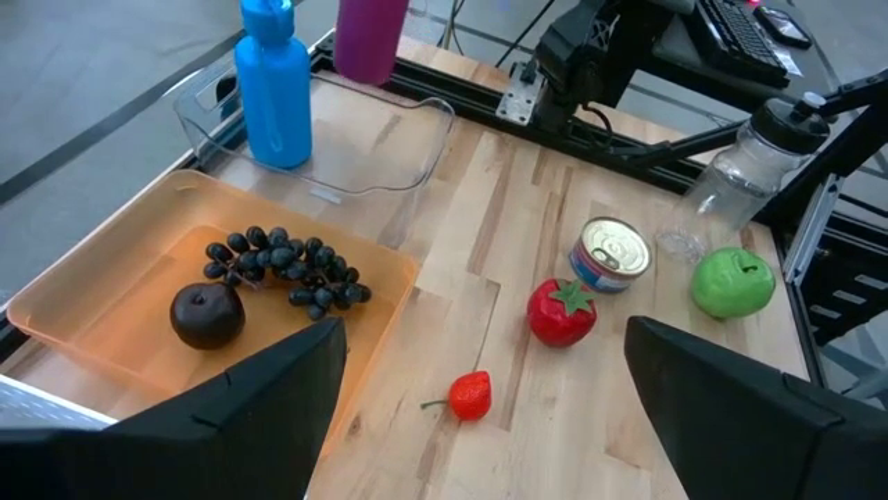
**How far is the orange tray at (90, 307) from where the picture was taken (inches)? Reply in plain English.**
The orange tray at (90, 307) lies at roughly 15.1 in from the camera.

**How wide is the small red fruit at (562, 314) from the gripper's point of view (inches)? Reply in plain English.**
The true width of the small red fruit at (562, 314) is 2.5 in.

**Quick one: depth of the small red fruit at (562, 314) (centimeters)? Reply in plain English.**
The small red fruit at (562, 314) lies at roughly 41.9 cm from the camera.

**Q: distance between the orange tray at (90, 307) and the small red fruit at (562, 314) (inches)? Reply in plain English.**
The small red fruit at (562, 314) lies at a distance from the orange tray at (90, 307) of about 16.4 in.

